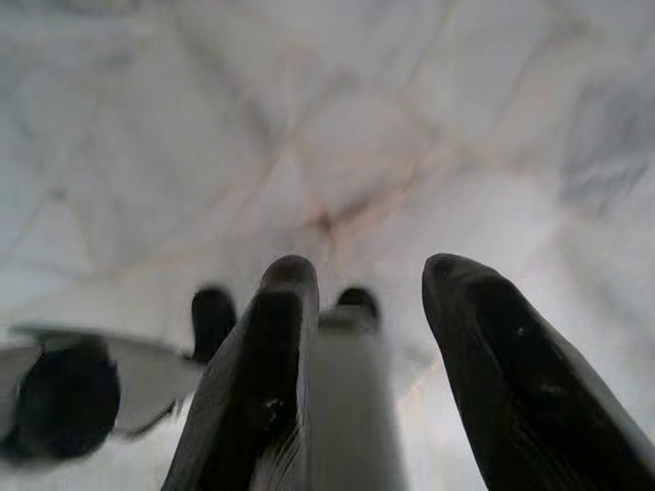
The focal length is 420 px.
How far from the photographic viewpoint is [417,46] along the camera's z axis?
0.653 meters

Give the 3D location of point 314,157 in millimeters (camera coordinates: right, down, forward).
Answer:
(-23, -136, 657)

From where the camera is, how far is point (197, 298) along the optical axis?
18.43 inches

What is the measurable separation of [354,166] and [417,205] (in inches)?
4.50

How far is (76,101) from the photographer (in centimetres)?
80.8

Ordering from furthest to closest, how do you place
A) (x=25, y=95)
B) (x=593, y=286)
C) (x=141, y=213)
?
(x=25, y=95)
(x=141, y=213)
(x=593, y=286)

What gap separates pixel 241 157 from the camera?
66.9 centimetres

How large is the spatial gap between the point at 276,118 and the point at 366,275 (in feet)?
0.954

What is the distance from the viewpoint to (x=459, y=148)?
0.636 meters

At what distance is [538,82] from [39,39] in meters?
0.980

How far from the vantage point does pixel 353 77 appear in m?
0.660

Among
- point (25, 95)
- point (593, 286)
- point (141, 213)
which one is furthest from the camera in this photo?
point (25, 95)

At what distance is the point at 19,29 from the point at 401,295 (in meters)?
0.968

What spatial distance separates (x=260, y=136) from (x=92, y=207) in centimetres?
31.5

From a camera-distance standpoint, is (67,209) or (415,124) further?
(67,209)

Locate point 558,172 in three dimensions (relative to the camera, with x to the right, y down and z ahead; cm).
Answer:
(34.5, -10.6, 62.2)

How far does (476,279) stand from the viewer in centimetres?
7.7

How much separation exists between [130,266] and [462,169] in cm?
55.1

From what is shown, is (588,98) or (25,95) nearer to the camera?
(588,98)

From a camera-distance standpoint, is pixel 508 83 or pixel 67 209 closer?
pixel 508 83

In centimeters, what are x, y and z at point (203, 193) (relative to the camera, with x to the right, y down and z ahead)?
(-20.5, -7.9, 67.1)

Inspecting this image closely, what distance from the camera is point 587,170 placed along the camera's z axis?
2.032 feet

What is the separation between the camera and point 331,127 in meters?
0.658
